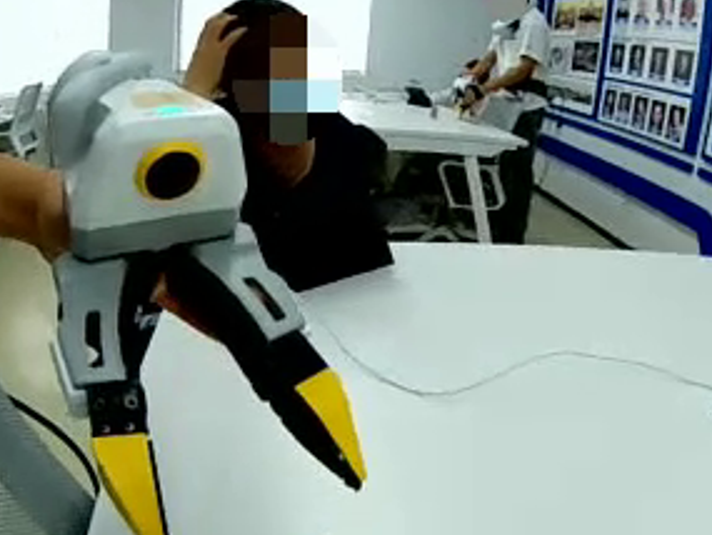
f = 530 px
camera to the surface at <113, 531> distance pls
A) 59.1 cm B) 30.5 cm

B

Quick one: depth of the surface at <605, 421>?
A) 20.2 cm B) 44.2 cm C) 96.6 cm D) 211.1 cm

B

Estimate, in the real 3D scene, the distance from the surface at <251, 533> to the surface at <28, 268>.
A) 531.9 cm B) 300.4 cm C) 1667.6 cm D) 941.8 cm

B

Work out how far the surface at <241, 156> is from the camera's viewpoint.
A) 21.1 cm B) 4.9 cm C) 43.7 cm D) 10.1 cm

A

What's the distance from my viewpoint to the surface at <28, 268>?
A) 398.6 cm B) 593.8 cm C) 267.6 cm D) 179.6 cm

C

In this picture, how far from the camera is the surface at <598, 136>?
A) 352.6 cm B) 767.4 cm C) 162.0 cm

A

